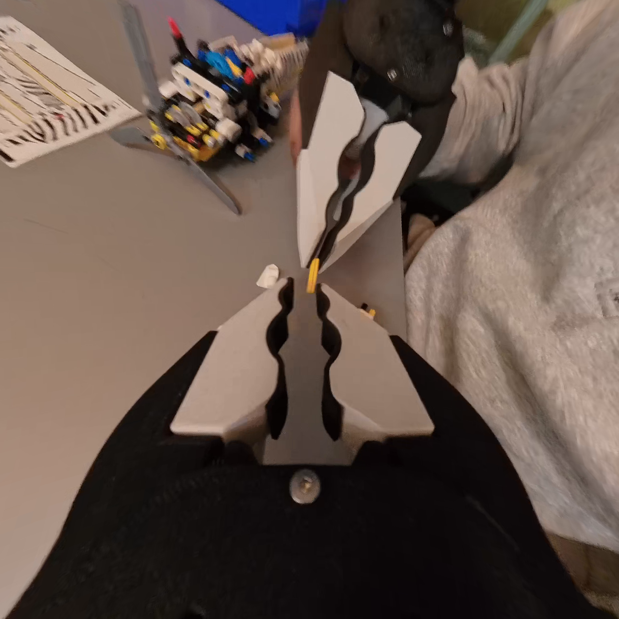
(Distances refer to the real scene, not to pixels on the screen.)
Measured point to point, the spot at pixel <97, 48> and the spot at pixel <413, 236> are 15.3in apart.
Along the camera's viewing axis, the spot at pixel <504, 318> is 7.1in out.
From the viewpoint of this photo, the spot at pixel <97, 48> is 9.6in away.
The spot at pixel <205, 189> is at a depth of 8.6in.
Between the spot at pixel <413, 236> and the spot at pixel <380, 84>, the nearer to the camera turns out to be the spot at pixel <380, 84>.
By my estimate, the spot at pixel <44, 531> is 4.6in from the camera.
